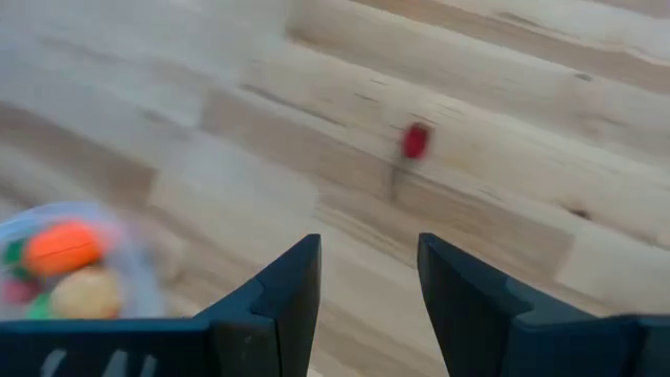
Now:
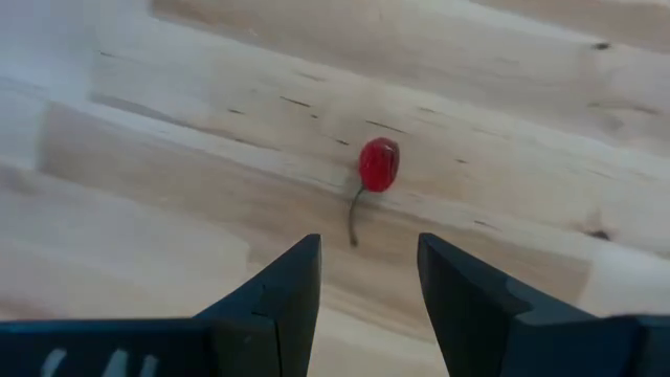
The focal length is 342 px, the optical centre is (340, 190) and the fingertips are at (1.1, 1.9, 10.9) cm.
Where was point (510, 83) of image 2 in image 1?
[514, 96]
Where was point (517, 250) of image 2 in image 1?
[514, 218]
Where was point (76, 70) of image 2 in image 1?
[234, 68]
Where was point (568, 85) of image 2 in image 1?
[558, 101]
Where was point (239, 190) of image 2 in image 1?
[318, 151]
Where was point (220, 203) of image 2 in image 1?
[304, 159]
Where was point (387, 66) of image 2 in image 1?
[430, 79]
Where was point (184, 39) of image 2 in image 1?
[301, 54]
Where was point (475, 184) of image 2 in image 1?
[484, 164]
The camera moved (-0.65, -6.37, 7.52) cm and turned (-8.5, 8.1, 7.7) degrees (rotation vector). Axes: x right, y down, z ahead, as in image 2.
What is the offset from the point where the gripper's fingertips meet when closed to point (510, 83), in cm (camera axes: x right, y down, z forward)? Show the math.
Same point in image 1: (514, 96)
Lens distortion: small
Corrected for the turn = (514, 96) rotated by (8.5, -8.1, -7.7) degrees = (448, 26)
Parallax in x = 448 − 510 = -62 px
Pixels from centre = 448 − 340 = 108 px
Depth = (focal length × move right − pixels from centre × move ahead) ÷ parallax = (342 × (-0.65) − 108 × 7.52) ÷ (-62) = (-222.3 − 812.16) ÷ (-62) = -1034.46 ÷ (-62) = 16.7 cm
Right of the camera = (x − centre x) × depth ÷ focal length = (510 − 340) × 16.7 ÷ 342 = 8.3 cm
Down from the camera = (y − centre y) × depth ÷ focal length = (83 − 190) × 16.7 ÷ 342 = -5.2 cm
Offset = (right, down, depth) − fingertips = (8.3, -5.2, 16.7) − (1.1, 1.9, 10.9) = (7.2, -7.1, 5.8) cm
Between the fingers? no
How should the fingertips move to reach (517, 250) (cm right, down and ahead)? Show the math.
Same point in image 1: (514, 218)
Lens distortion: small
Corrected for the turn = (514, 218) rotated by (8.5, -8.1, -7.7) degrees = (456, 148)
Parallax in y = 148 − 250 = -102 px
Pixels from centre = 148 − 190 = -42 px
Depth = (focal length × move down − pixels from centre × move ahead) ÷ parallax = (342 × (-6.37) − (-42) × 7.52) ÷ (-102) = (-2178.54 − (-315.84)) ÷ (-102) = -1862.7 ÷ (-102) = 18.3 cm
Right of the camera = (x − centre x) × depth ÷ focal length = (517 − 340) × 18.3 ÷ 342 = 9.5 cm
Down from the camera = (y − centre y) × depth ÷ focal length = (250 − 190) × 18.3 ÷ 342 = 3.2 cm
Offset = (right, down, depth) − fingertips = (9.5, 3.2, 18.3) − (1.1, 1.9, 10.9) = (8.4, 1.3, 7.4) cm
Between the fingers? no
